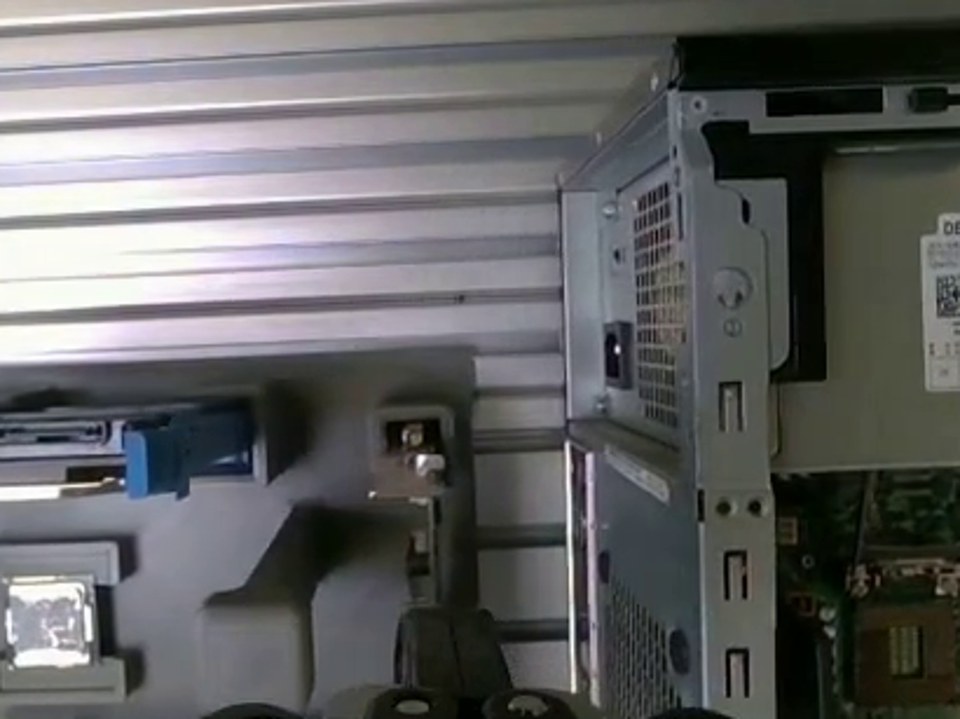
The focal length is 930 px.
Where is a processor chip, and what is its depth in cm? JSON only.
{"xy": [50, 610], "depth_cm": 36.6}
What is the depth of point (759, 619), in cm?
20.6
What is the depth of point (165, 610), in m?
0.375
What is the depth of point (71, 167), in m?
0.381
